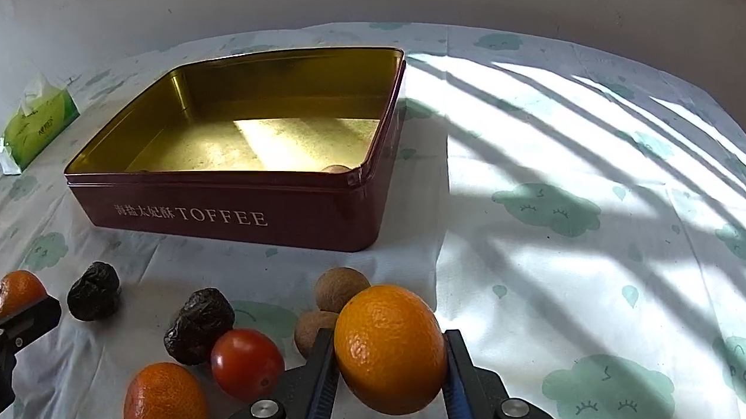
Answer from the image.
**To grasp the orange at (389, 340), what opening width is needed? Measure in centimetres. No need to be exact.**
Roughly 3 cm

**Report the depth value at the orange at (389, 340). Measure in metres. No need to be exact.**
Roughly 0.10 m

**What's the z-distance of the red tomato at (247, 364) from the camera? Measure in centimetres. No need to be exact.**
Roughly 13 cm

